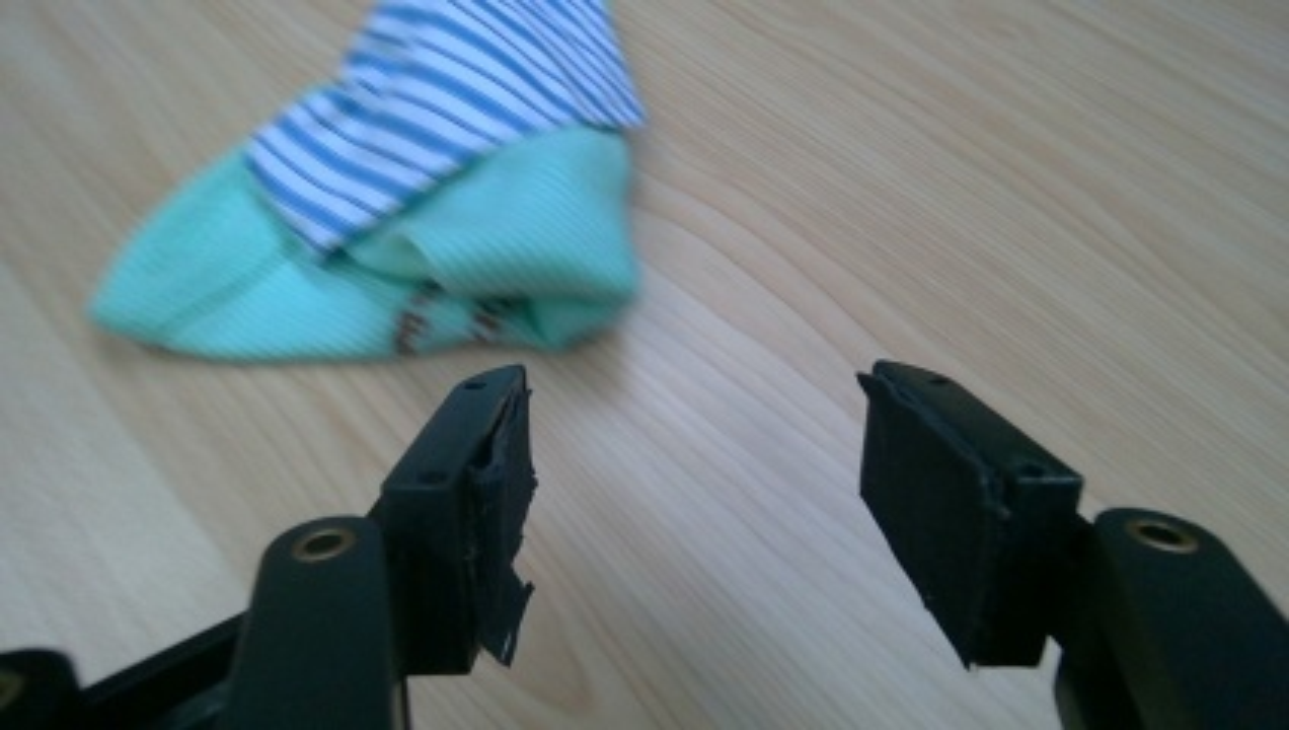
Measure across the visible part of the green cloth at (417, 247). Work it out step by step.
Physical span ≈ 13.9 cm
Opposite edges: (111, 267), (626, 234)
Span in the image = √((626 - 111)² + (267 - 234)²) = 516 px
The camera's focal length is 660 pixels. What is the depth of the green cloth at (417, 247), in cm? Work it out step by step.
Depth = focal length · physical span / span in the image = 660 · 13.9 / 516 = 17.8 cm
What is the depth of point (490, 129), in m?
0.187
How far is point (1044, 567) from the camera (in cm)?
7.1
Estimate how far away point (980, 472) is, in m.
0.072
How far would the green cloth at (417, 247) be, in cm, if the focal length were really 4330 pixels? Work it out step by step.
Depth = focal length · physical span / span in the image = 4330 · 13.9 / 516 = 116.6 cm
